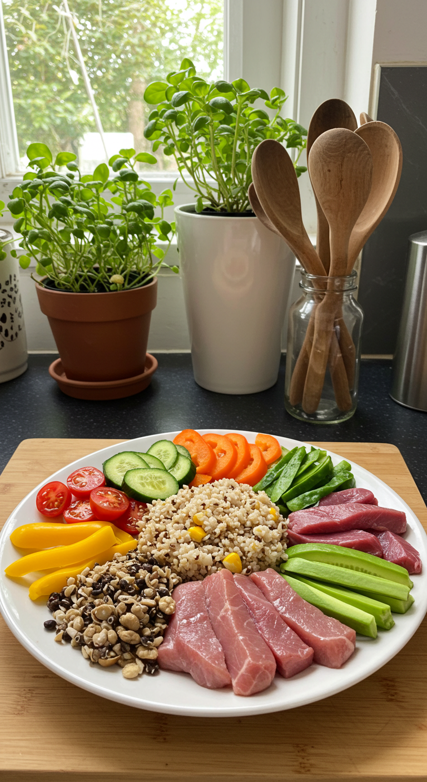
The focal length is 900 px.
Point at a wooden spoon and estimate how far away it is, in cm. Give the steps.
Position in the image: (340, 212)
Endpoints: (312, 412), (347, 130)
Apparent size = sqrt((347 - 312)^2 + (412 - 130)^2) = 284 px
Physical size ≈ 26.7 cm
Depth = focal length * physical size / apparent size = 900 * 26.7 / 284 = 84.6 cm
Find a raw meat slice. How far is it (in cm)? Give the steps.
Position in the image: (237, 636)
Endpoints: (214, 573), (259, 690)
Apparent size = sqrt((259 - 214)^2 + (690 - 573)^2) = 125 px
Physical size ≈ 8.7 cm
Depth = focal length * physical size / apparent size = 900 * 8.7 / 125 = 62.6 cm
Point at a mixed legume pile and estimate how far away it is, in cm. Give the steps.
Position in the image: (117, 613)
Endpoints: (55, 635), (179, 580)
Apparent size = sqrt((179 - 55)^2 + (635 - 580)^2) = 136 px
Physical size ≈ 9.8 cm
Depth = focal length * physical size / apparent size = 900 * 9.8 / 136 = 64.9 cm
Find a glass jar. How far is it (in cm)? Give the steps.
Position in the image: (323, 350)
Endpoints: (319, 423), (328, 277)
Apparent size = sqrt((328 - 319)^2 + (423 - 277)^2) = 146 px
Physical size ≈ 15.3 cm
Depth = focal length * physical size / apparent size = 900 * 15.3 / 146 = 94.3 cm
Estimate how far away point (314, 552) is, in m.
0.703
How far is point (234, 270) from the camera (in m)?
0.960
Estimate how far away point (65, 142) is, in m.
1.192
